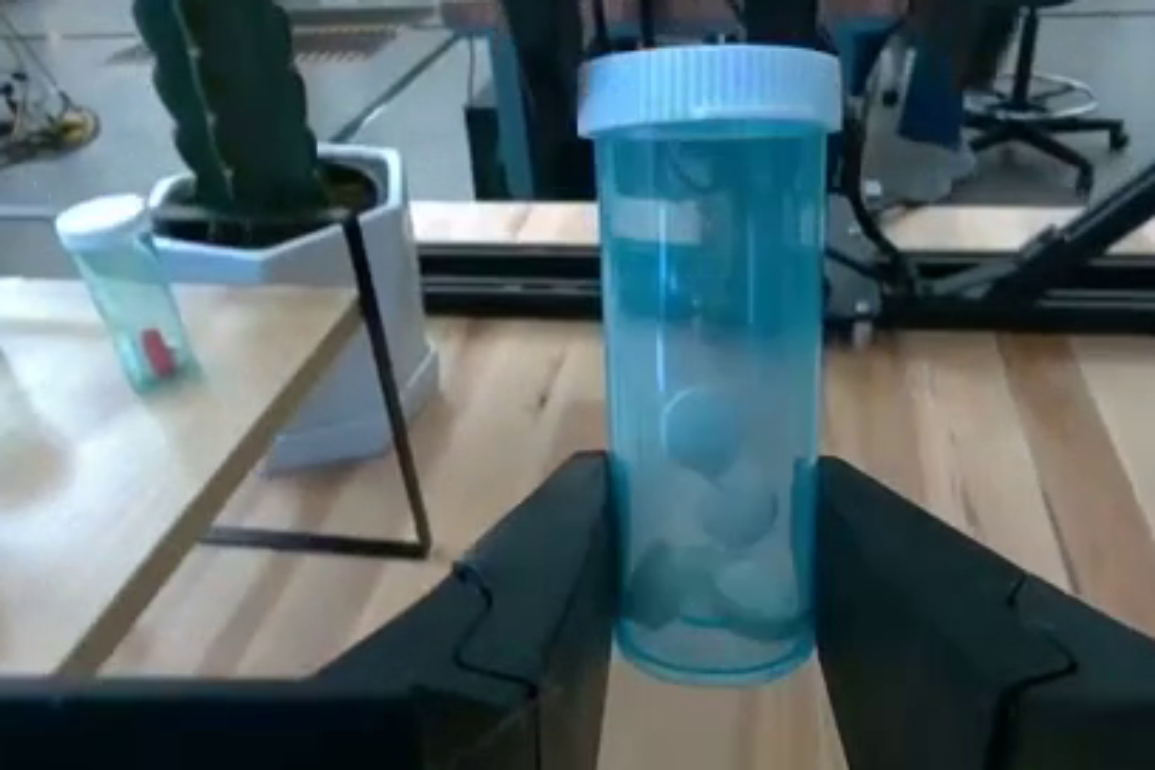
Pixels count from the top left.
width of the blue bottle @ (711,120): 2.2 cm
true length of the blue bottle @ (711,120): 6.4 cm
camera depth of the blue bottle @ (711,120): 8.7 cm
